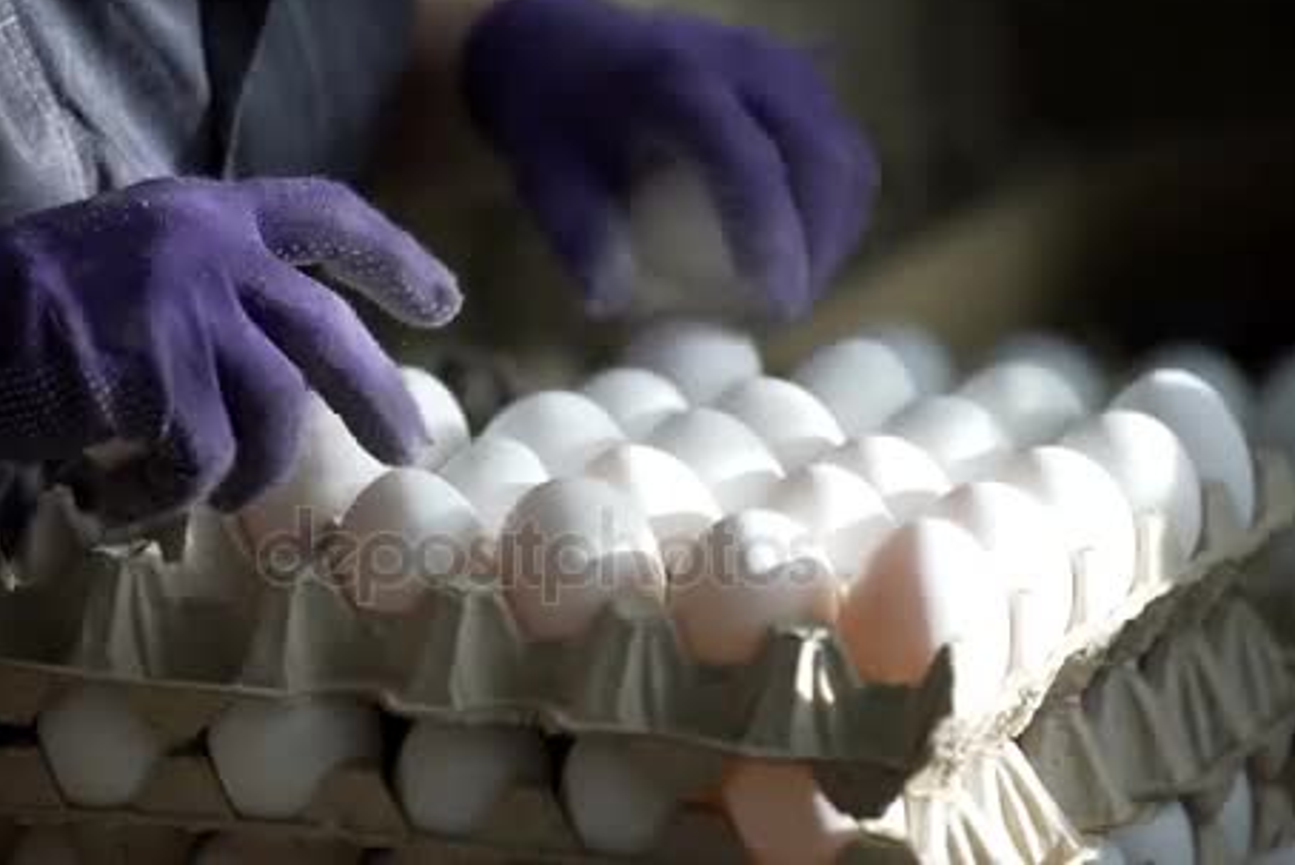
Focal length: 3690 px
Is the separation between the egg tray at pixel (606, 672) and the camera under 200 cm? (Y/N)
Y
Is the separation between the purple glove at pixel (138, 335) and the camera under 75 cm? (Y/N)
N
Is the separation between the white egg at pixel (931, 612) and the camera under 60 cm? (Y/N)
N
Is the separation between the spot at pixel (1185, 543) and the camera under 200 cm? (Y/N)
Y
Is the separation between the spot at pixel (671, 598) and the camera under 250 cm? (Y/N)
Y
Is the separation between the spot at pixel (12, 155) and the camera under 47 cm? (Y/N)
N
